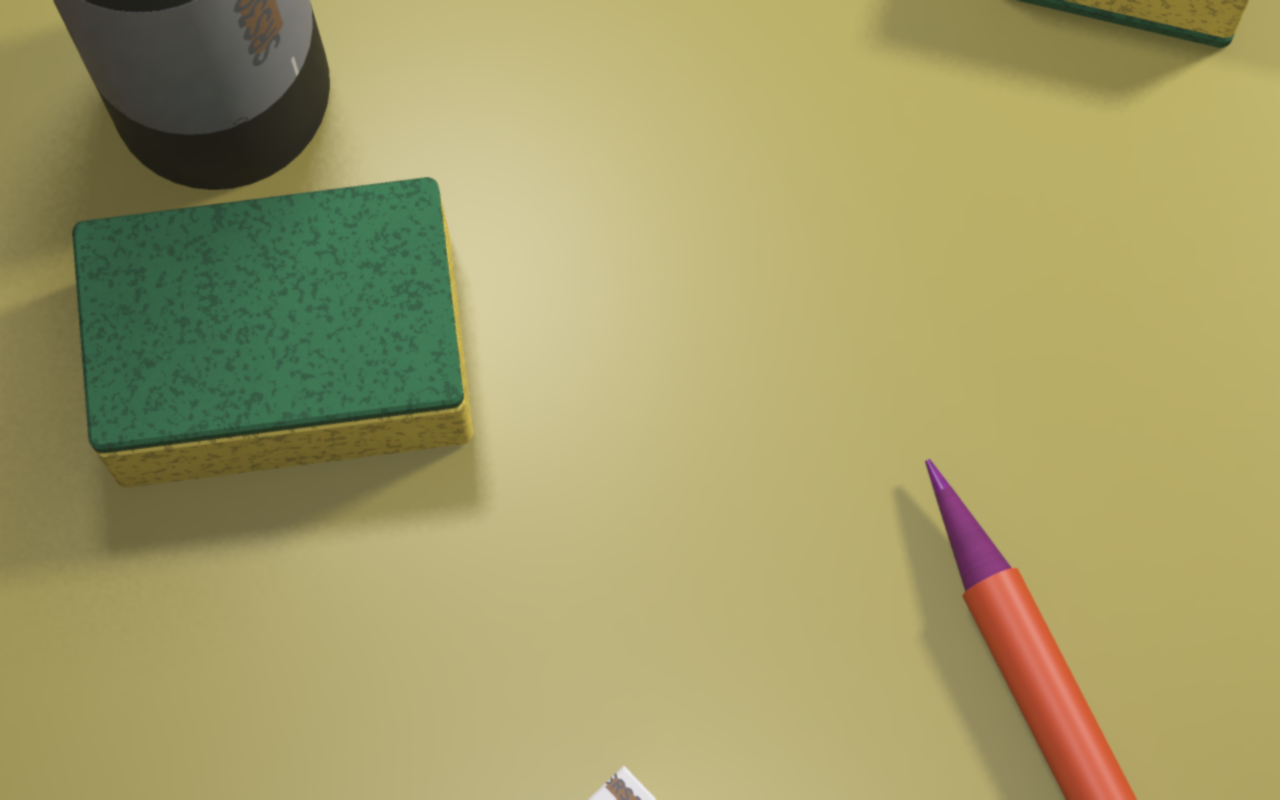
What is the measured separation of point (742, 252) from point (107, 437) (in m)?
0.174

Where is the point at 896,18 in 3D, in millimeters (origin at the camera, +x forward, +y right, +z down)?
(811, 70, -104)

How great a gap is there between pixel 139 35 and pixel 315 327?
8.9 cm

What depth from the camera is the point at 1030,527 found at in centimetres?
76.9

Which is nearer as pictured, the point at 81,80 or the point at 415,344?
the point at 415,344

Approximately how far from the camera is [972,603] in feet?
2.467

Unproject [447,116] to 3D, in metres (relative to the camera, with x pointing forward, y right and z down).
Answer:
(0.805, -0.052, -0.076)

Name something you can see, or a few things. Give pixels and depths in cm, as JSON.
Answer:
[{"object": "sponge", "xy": [271, 332], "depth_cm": 74.6}]

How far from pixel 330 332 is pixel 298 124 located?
71mm

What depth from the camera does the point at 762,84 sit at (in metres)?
0.806

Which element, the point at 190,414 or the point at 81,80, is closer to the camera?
the point at 190,414

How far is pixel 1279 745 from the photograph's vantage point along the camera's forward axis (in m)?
0.752

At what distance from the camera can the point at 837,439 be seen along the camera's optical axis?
0.777 metres

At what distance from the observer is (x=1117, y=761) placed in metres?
0.741

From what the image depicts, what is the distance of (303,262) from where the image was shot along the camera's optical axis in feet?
2.465

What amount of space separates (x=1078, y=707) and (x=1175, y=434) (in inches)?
3.22

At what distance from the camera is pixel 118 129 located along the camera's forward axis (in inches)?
31.15
